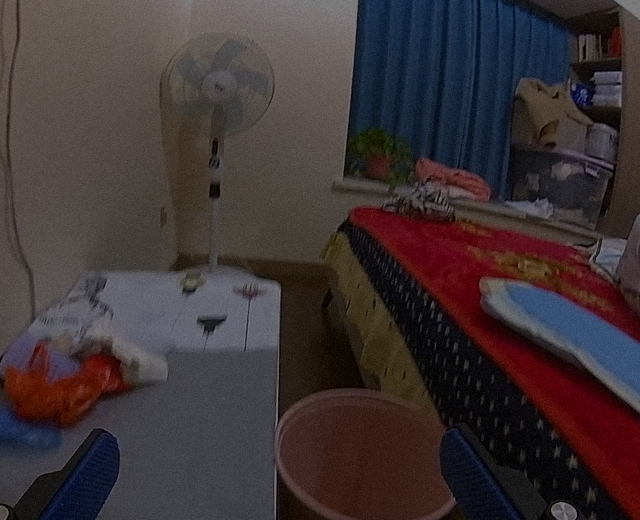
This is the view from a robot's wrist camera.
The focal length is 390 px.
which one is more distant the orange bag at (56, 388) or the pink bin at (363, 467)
pink bin
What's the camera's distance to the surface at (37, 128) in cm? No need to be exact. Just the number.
57
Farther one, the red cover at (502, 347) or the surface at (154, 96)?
surface at (154, 96)
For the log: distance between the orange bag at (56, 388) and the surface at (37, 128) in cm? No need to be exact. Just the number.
50
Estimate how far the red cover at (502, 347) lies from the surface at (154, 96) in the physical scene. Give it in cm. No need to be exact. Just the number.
137
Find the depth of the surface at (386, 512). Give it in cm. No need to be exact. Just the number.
53
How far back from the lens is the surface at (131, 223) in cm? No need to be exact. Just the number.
119
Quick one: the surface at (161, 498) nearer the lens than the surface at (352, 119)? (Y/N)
Y.
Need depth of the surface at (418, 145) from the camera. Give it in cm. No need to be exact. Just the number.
248
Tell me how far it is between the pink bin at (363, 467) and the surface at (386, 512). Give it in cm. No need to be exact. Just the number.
9
